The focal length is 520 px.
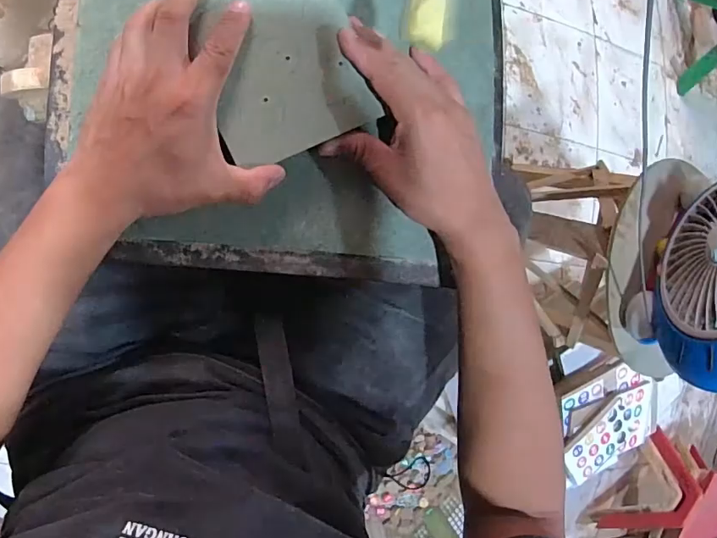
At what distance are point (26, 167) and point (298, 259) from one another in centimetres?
26.7

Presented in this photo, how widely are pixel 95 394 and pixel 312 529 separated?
0.702 feet

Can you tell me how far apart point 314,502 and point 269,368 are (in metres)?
0.11

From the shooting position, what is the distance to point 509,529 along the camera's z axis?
351mm

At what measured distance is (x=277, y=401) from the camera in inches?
15.29

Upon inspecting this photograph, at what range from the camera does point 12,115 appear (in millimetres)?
415

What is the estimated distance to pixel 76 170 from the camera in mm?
299

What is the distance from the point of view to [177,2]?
29.9cm

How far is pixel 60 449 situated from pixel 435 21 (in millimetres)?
407

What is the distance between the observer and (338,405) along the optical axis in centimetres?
46.8

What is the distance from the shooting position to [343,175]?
396 mm

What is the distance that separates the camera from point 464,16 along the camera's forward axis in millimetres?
406

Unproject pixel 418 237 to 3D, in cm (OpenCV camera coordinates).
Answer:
(4.9, -2.5, 42.1)

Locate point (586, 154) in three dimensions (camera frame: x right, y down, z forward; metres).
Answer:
(0.608, -0.293, 1.244)

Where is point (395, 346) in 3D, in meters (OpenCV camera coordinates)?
(0.036, 0.071, 0.491)

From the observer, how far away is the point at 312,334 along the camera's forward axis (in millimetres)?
462
